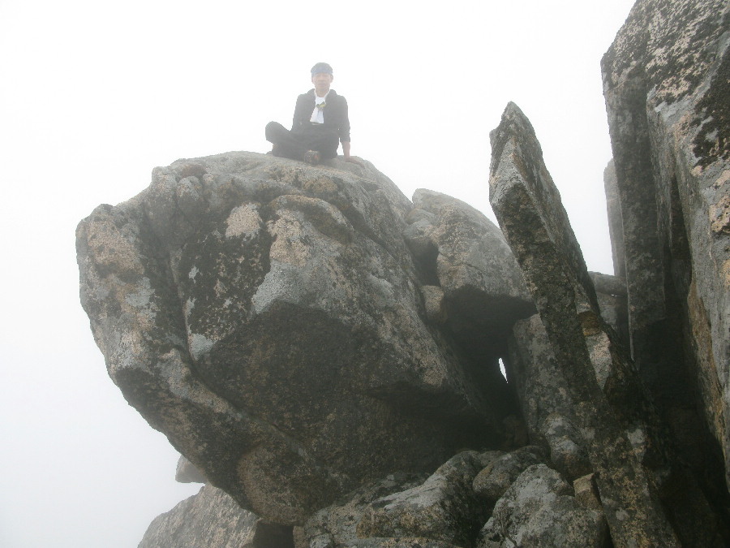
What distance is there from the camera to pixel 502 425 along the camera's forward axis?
10047 mm

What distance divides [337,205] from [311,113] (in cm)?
456

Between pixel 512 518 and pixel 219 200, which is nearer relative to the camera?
pixel 512 518

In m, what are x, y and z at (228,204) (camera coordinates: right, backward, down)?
(-2.48, -9.45, -1.27)

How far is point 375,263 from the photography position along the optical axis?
9.47 m

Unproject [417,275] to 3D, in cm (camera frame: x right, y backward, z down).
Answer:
(106, -1053, 3)

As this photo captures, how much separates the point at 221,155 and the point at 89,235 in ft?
13.0

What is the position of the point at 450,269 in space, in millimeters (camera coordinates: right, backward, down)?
(1704, -10375, -97)

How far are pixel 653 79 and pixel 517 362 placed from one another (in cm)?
552

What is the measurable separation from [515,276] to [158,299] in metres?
6.75

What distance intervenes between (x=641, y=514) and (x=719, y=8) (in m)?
5.72

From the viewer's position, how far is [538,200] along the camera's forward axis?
649 cm

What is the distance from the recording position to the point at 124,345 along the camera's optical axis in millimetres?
8391

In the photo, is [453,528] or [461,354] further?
[461,354]

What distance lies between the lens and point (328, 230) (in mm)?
9250

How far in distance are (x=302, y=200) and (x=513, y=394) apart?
5925 millimetres

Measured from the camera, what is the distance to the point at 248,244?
8773 millimetres

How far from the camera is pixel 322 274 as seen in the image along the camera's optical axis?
8.40m

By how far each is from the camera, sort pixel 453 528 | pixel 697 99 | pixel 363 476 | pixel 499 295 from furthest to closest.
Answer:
pixel 499 295, pixel 363 476, pixel 453 528, pixel 697 99

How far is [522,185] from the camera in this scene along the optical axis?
231 inches

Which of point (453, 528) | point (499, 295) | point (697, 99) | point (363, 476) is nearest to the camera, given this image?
point (697, 99)

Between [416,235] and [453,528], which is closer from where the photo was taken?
[453,528]

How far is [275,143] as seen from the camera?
13.0 m
